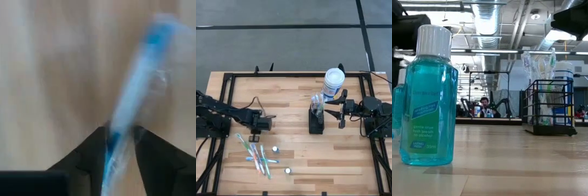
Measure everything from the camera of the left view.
Find the depth of the blue-and-white wrapped toothbrush at column 139, row 98.
Options: 5 centimetres | 10 centimetres
10 centimetres
how far apart point column 159, row 50 and the blue-and-white wrapped toothbrush at column 139, row 98
In cm, please. Round it.
3 centimetres.
Depth reading at point column 53, row 122?
Options: 6 centimetres | 11 centimetres | 8 centimetres | 4 centimetres
11 centimetres
Estimate depth: point column 91, row 80.
Options: 7 centimetres | 10 centimetres | 16 centimetres | 4 centimetres
10 centimetres
How far from the camera would you say point column 40, row 17 is?
Options: 29 centimetres | 10 centimetres | 17 centimetres
10 centimetres
For the log: distance between point column 115, row 139 and point column 91, row 80?
Options: 8 centimetres | 4 centimetres
4 centimetres
